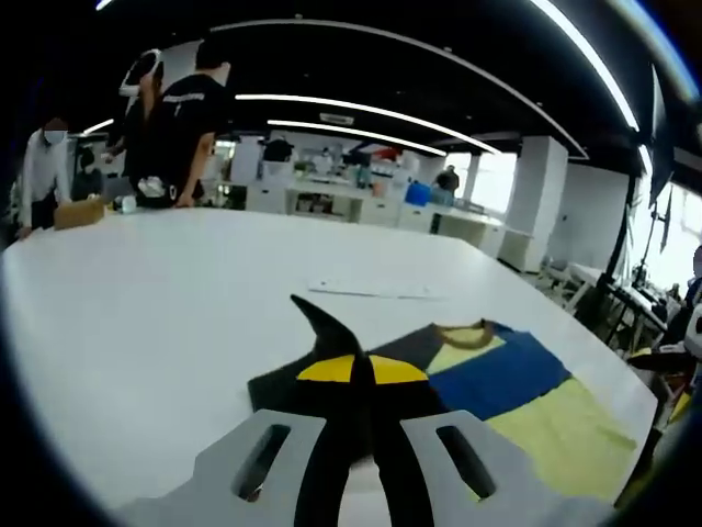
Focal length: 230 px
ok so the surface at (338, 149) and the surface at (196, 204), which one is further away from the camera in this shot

the surface at (338, 149)

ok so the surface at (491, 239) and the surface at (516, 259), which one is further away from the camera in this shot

the surface at (516, 259)

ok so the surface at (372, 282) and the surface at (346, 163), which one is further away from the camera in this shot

the surface at (346, 163)

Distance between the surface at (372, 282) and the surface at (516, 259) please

approximately 386 centimetres

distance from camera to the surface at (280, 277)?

approximately 46 centimetres

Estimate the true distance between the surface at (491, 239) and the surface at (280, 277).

approximately 302 centimetres

